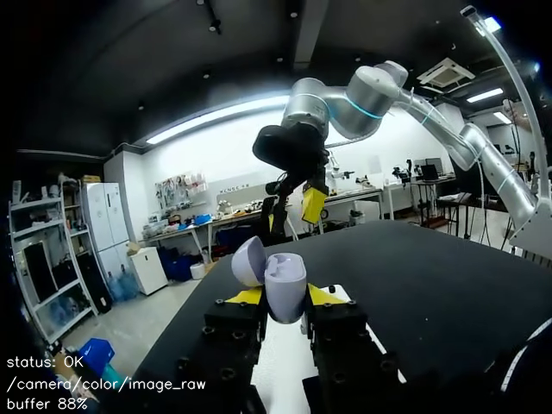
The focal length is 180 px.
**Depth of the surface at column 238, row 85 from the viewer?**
241 centimetres

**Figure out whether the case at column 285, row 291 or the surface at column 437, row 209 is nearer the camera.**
The case at column 285, row 291

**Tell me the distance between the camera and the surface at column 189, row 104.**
238 centimetres

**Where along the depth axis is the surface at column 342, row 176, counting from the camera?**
266 centimetres

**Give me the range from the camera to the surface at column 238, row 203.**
303 centimetres

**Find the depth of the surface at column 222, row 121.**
292 centimetres

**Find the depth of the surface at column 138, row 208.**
264 centimetres

